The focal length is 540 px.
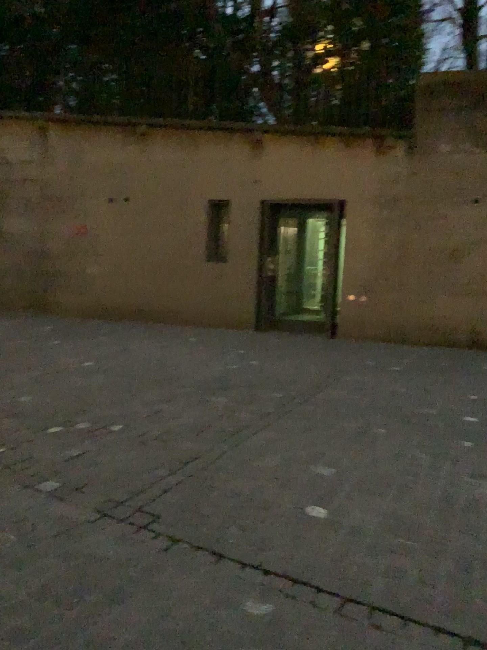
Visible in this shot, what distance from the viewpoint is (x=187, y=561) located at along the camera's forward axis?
2.16 m

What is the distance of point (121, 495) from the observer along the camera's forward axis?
2697mm

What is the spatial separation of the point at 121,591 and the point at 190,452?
4.54ft

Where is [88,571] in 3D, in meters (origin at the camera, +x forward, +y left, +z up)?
(2.04, 0.58, -0.95)

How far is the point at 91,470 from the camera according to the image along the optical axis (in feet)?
9.75

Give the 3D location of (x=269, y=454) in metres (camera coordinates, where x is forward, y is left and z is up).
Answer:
(3.28, -0.16, -0.83)

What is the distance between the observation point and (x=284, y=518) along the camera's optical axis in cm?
254

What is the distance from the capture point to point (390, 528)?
2.47 metres

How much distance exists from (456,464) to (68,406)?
274 cm

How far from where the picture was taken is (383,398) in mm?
4434

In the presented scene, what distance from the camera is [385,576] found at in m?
2.12

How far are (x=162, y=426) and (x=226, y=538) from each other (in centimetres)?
147

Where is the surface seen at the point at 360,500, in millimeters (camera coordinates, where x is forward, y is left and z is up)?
(2729, -593, -918)

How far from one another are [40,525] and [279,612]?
1121 millimetres

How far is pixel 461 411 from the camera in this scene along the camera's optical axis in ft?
13.7

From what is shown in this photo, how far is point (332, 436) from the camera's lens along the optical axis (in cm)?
359

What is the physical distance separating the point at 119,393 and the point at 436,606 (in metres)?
3.07
